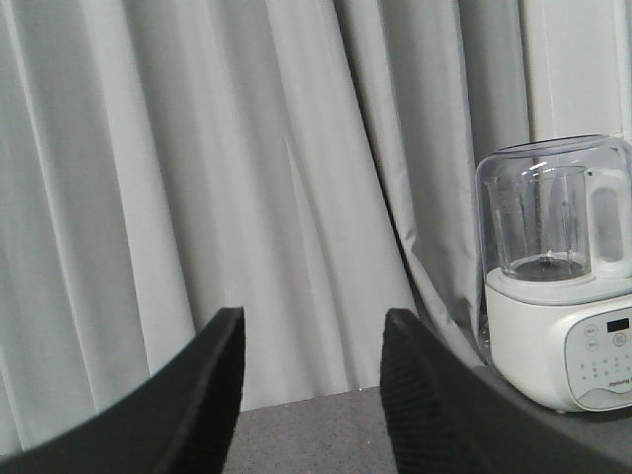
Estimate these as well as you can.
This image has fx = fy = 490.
range to the spot at pixel (x=440, y=321) (cm)	84
d(the spot at pixel (x=440, y=321), the spot at pixel (x=365, y=228)) (cm)	21
viewer distance to the spot at pixel (x=365, y=228) (cm)	80
